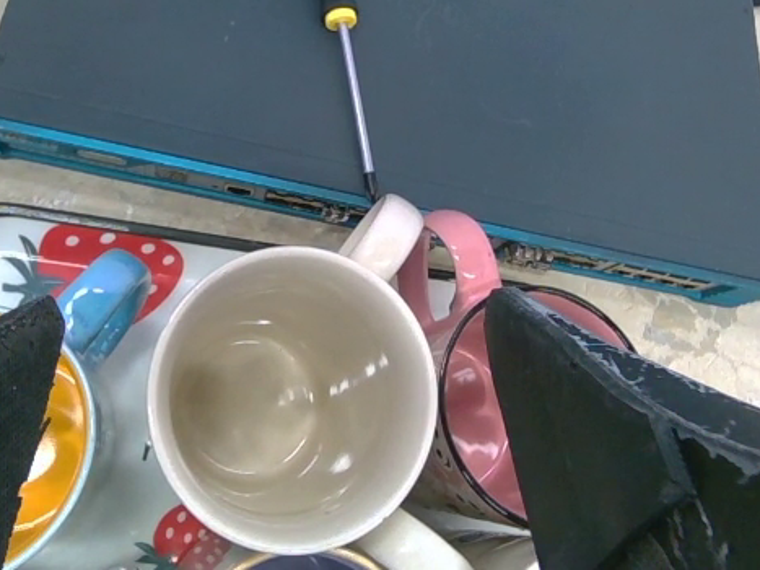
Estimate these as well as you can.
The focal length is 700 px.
Query: If the robot's other arm moved the blue-handled cup at x=100, y=302 into line with this gripper, toward which side of the image would it move it?
Result: right
Query: To get the blue-handled cup at x=100, y=302 over to the pink cup at x=469, y=484, would it have to go right or left in the image?
Result: right
Query: In the frame, which way do you look from the pink cup at x=469, y=484 to find the blue-handled cup at x=100, y=302: down or up?
Result: up
Query: Does forward motion of 10 cm put the gripper's fingertips on the far side of the point level with the blue-handled cup at x=100, y=302? (Y/N)
Result: Y
